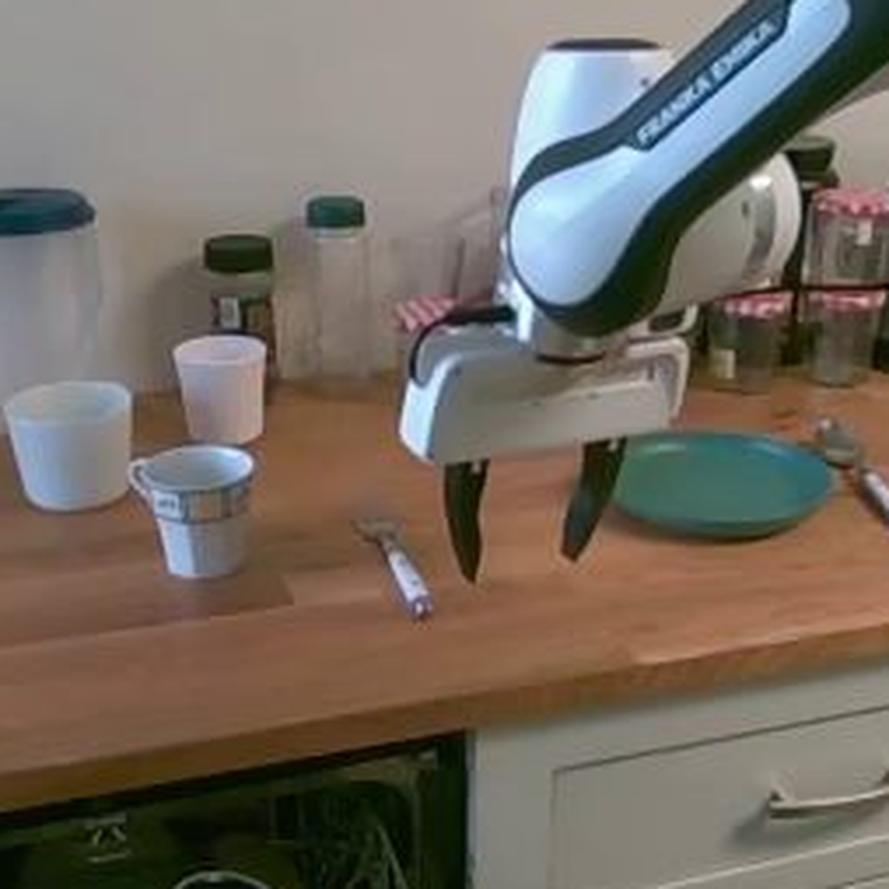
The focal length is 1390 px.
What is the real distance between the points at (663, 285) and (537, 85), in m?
0.167
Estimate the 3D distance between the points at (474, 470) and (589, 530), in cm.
11.7
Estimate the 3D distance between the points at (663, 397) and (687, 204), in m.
0.282
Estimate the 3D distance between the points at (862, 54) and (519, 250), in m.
0.192
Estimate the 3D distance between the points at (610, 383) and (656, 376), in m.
0.034
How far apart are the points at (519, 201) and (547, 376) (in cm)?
18.4
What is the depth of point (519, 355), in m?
0.853
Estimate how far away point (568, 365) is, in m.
0.858
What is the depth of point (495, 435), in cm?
87.3
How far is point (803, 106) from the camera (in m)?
0.609
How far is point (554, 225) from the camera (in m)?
0.689
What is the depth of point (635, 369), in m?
0.905
